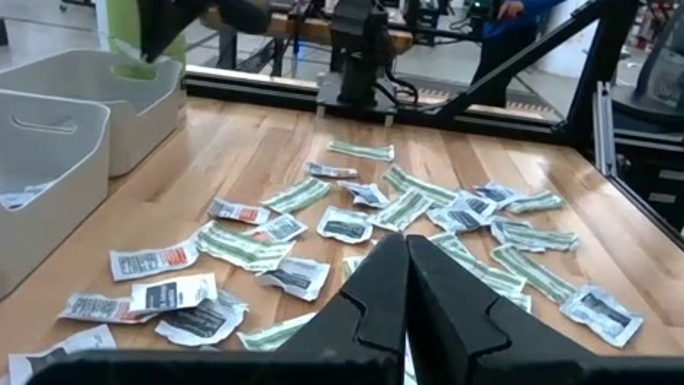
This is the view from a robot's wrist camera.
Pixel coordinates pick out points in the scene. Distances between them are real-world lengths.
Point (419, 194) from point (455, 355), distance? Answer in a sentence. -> As the crow flies, point (419, 194) to point (455, 355) is 46.2 centimeters.
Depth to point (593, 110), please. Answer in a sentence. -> From the lens, point (593, 110) is about 69.6 centimeters away.
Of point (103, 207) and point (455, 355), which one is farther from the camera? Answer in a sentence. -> Between point (455, 355) and point (103, 207), the object deeper in the scene is point (103, 207).
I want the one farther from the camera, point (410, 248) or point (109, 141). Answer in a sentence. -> Of point (410, 248) and point (109, 141), the one sitting further away is point (109, 141).
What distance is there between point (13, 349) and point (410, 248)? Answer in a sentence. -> Going straight from point (13, 349) to point (410, 248) covers 29.1 centimeters.
